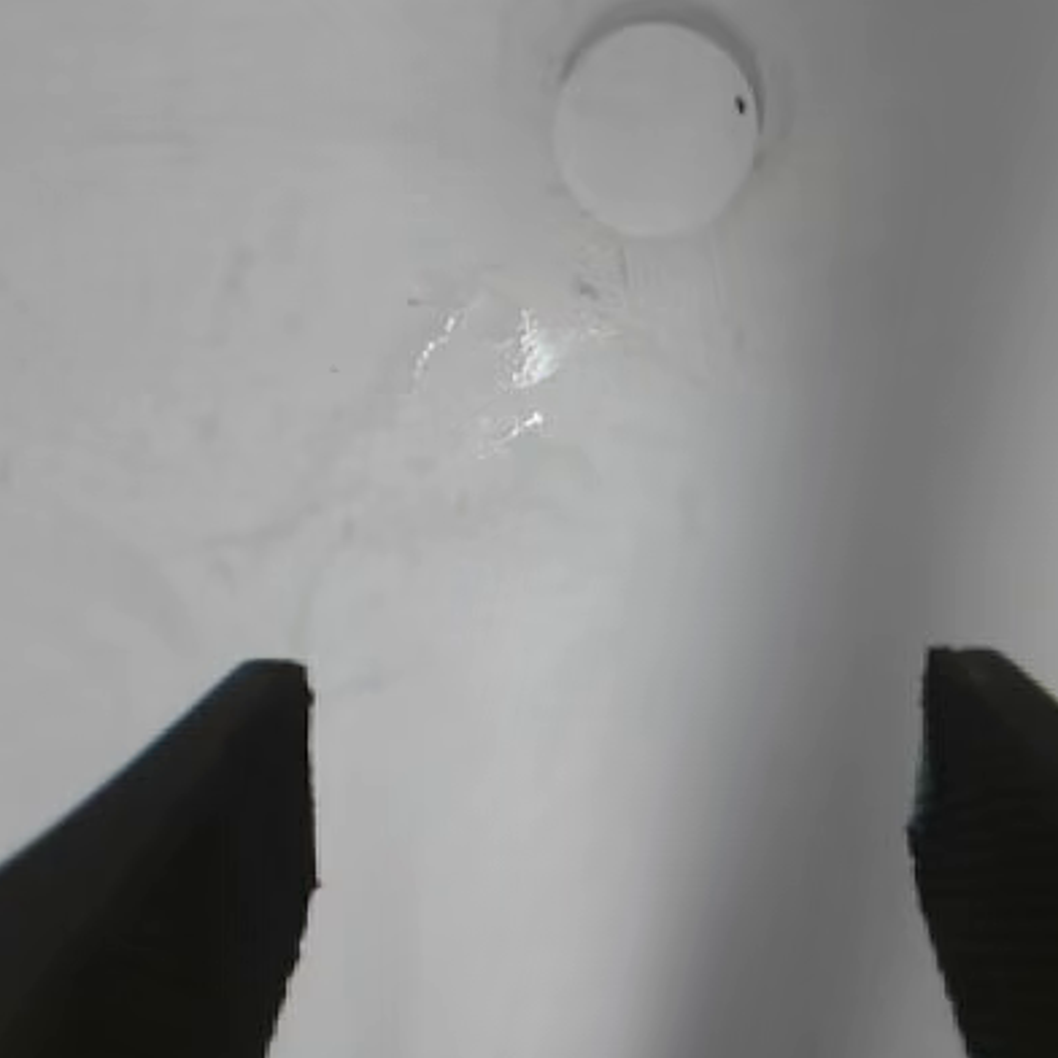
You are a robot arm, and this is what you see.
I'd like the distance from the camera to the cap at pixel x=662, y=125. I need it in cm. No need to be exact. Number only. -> 25
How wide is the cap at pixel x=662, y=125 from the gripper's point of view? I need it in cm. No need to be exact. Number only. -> 4
